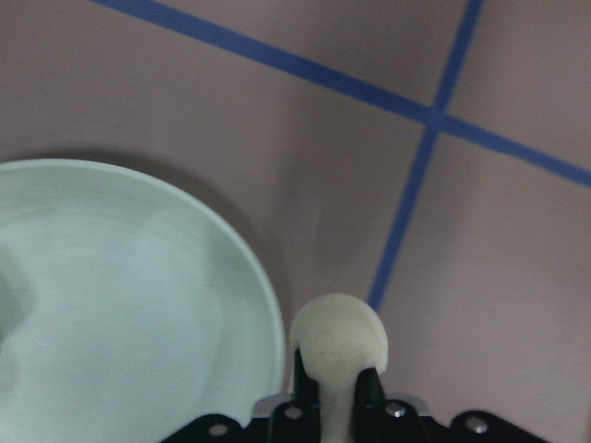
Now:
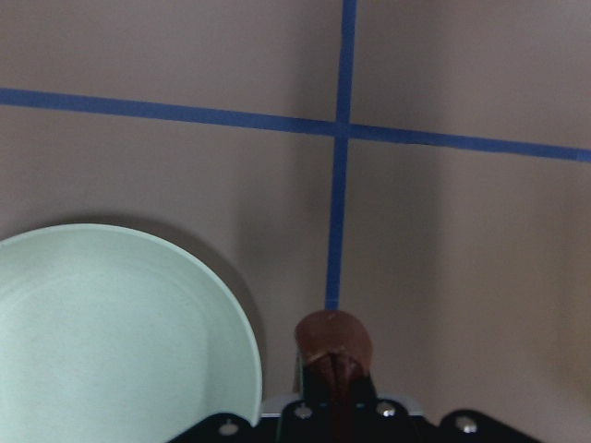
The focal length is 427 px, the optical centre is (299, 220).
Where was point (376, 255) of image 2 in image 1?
[432, 271]
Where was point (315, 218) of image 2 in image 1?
[377, 215]
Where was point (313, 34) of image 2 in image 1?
out of view
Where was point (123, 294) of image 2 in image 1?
[136, 258]
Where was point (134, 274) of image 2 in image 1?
[155, 237]
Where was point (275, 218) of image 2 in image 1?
[333, 205]
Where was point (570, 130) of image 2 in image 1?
out of view
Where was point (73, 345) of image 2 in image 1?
[63, 306]
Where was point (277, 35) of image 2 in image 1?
out of view
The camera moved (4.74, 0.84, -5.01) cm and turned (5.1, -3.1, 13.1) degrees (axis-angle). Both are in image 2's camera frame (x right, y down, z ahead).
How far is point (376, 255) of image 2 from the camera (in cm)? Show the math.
Same point in image 1: (432, 271)
Lens distortion: small
Corrected for the turn = (432, 271) rotated by (-5.1, 3.1, -13.1) degrees = (472, 276)
Disparity in x = 472 - 376 = 96 px
Pixels from centre = 472 - 299 = 173 px
Depth = (focal length * move right - pixels from centre * move ahead) / disparity = (427 * 4.74 - 173 * (-5.01)) / 96 = (2023.98 - (-866.73)) / 96 = 2890.71 / 96 = 30.1 cm
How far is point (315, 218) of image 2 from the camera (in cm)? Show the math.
Same point in image 1: (377, 215)
Lens distortion: small
Corrected for the turn = (377, 215) rotated by (-5.1, 3.1, -13.1) degrees = (402, 232)
Disparity in x = 402 - 315 = 87 px
Pixels from centre = 402 - 299 = 103 px
Depth = (focal length * move right - pixels from centre * move ahead) / disparity = (427 * 4.74 - 103 * (-5.01)) / 87 = (2023.98 - (-516.03)) / 87 = 2540.01 / 87 = 29.2 cm
